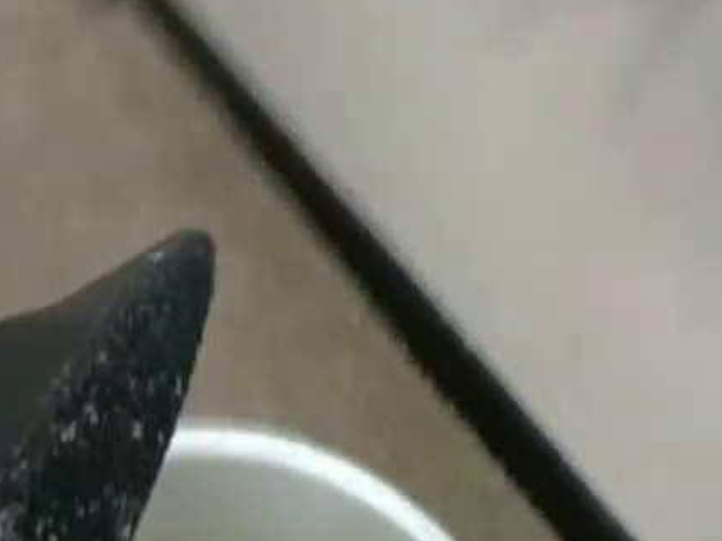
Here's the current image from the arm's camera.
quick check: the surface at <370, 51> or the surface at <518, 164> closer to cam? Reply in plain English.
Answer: Of the surface at <370, 51> and the surface at <518, 164>, the camera is closer to the surface at <518, 164>.
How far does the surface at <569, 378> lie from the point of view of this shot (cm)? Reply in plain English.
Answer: As far as I can tell, the surface at <569, 378> is 62.7 cm from the camera.
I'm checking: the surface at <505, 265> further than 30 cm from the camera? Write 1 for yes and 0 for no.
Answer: 1
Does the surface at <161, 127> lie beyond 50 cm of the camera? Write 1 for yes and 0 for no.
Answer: 1
